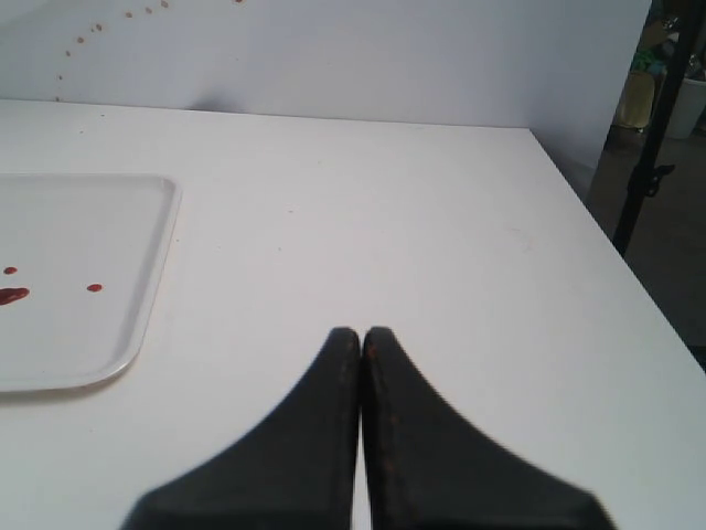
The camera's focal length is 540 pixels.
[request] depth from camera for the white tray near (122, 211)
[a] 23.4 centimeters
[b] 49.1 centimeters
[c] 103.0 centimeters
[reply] b
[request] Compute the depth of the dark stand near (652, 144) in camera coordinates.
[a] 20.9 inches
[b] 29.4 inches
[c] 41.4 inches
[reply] b
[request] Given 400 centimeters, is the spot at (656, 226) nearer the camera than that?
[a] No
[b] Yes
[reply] b
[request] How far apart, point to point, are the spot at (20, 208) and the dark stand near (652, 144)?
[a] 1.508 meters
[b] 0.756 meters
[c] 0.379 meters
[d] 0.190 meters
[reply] b
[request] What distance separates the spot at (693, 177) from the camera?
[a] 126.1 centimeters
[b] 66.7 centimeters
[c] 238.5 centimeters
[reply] c
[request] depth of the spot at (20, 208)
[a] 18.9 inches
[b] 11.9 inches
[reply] a
